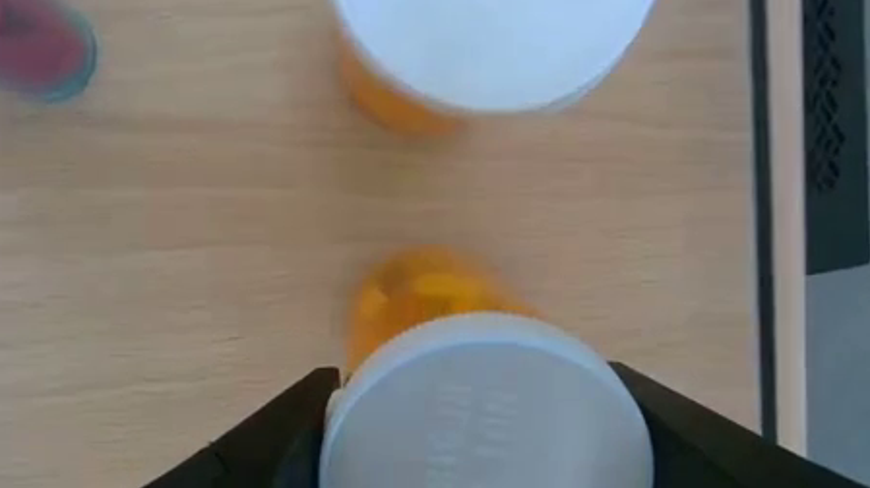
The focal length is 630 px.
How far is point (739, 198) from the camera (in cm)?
15.9
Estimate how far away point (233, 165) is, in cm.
13.9
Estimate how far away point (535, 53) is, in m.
0.080
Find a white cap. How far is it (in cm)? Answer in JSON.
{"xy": [485, 459], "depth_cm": 8.0}
